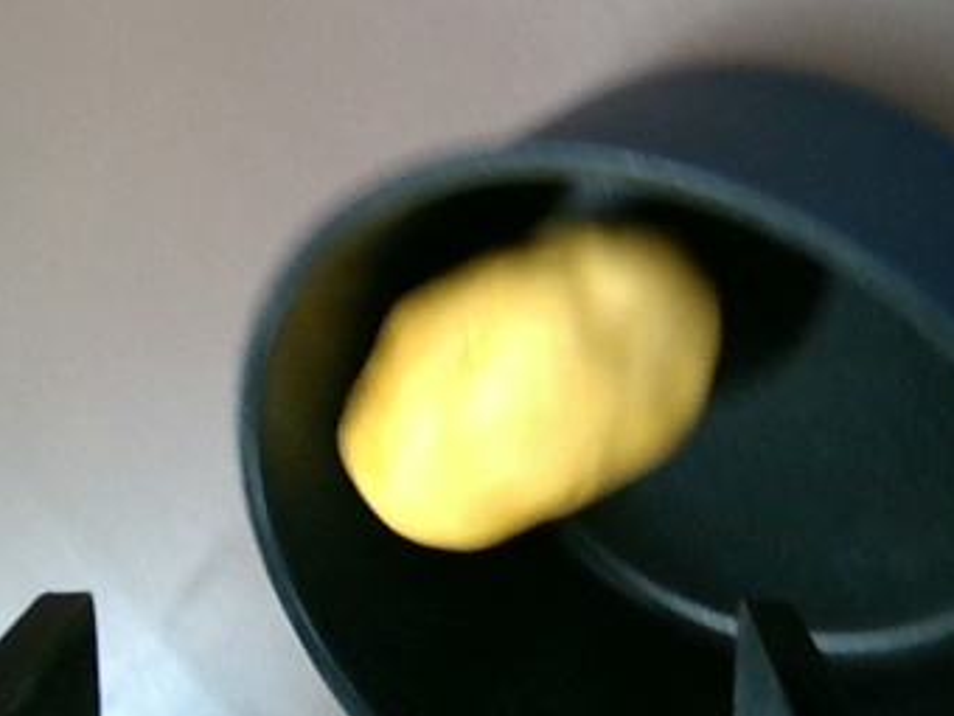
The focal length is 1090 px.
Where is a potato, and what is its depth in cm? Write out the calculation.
Location: (534, 380)
Edges: (349, 473), (713, 291)
Span in the image = √((713 − 349)² + (473 − 291)²) = 407 px
Real span ≈ 8.6 cm
Depth = focal length × real span ÷ span in the image = 1090 × 8.6 ÷ 407 = 23.0 cm
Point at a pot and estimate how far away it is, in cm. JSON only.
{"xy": [941, 394], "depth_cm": 23.3}
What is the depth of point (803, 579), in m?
0.263
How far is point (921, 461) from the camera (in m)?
0.240
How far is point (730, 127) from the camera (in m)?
0.199
